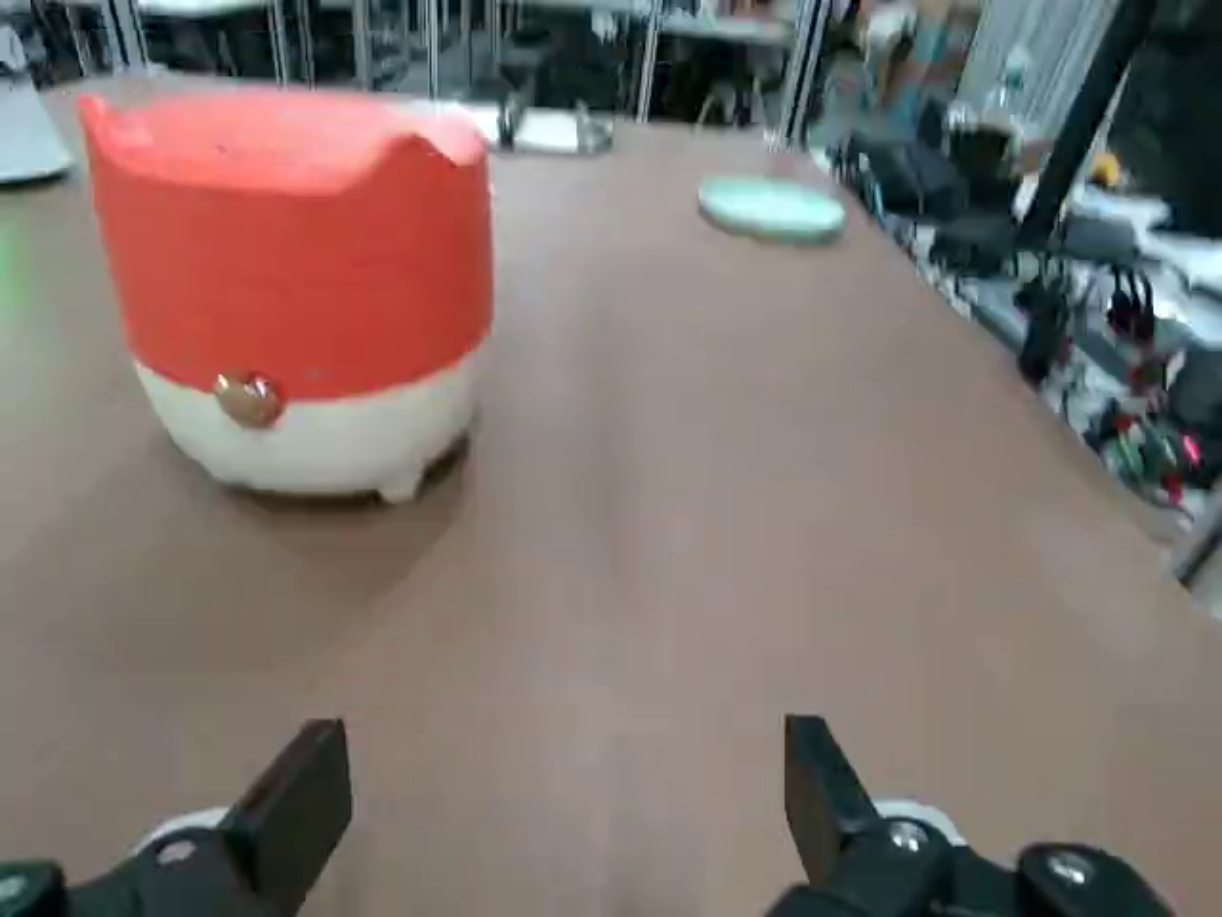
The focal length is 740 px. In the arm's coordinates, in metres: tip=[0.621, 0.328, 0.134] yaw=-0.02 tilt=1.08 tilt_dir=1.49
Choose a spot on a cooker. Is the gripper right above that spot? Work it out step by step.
Cooker: at (289, 289)
Where the gripper would land: below the image
Error right in the image: about -0.126 m
Error up in the image: about 0.192 m
Image right, in the arm's axes = (cos(yaw), sin(yaw)) = (cos(-0.02), sin(-0.02)) = (1.000, -0.020)
Image up, in the arm's axes = (-sin(yaw), cos(yaw)) = (0.020, 1.000)
Move = error right * image right + error up * image up = -0.126 * (1.000, -0.020) + 0.192 * (0.020, 1.000) = (-0.122, 0.195) m
New position = tip + move = (0.621, 0.328) + (-0.122, 0.195) = (0.499, 0.523) m
Distance to move = sqrt((-0.122)^2 + 0.195^2) = 0.230 m
Lined up (within 0.02 m)? 0.230 >= 0.02, so no
